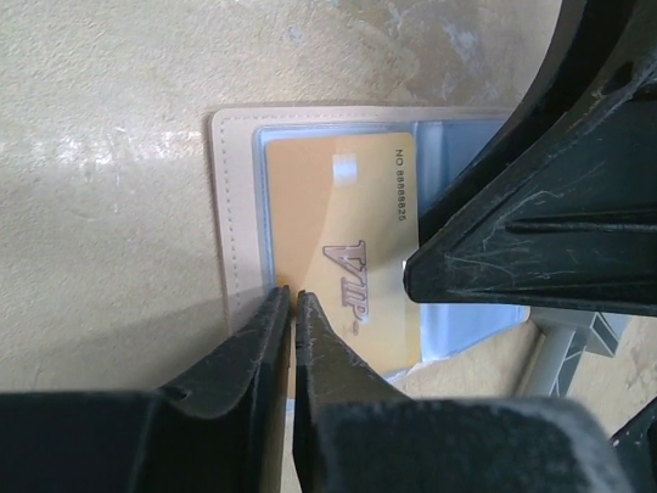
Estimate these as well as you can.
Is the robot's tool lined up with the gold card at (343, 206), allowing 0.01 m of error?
No
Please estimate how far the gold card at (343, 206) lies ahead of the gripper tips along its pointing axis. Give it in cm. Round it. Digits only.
3
